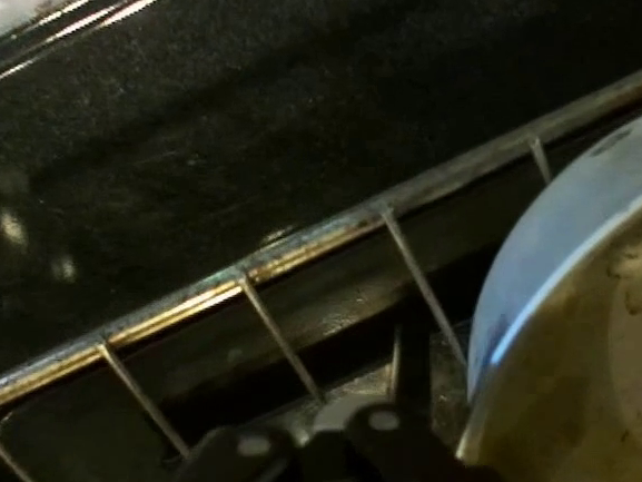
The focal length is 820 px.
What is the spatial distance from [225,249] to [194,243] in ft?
0.057

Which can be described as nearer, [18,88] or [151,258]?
[18,88]

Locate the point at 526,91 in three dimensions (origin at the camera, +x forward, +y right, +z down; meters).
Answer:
(0.388, 0.100, -0.072)

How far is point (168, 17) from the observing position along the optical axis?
0.311 meters

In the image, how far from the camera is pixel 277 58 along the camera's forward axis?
339mm

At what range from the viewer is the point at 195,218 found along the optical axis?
40.9 centimetres

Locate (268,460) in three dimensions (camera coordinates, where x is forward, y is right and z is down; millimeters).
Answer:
(113, -7, 30)

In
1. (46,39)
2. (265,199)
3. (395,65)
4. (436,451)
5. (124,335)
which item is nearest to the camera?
(436,451)

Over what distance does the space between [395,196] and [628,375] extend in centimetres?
8.1

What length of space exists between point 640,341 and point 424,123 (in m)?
0.204

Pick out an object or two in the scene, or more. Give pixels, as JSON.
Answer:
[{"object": "wire oven rack", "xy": [296, 251]}]

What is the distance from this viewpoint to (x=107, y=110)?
1.118 ft

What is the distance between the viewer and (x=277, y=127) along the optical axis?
1.217 feet

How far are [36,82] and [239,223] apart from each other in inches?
4.93

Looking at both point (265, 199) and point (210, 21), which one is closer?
point (210, 21)

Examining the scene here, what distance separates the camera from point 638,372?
20.9 cm

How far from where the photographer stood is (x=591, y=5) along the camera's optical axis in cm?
35.3

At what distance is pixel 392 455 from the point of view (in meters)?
0.112
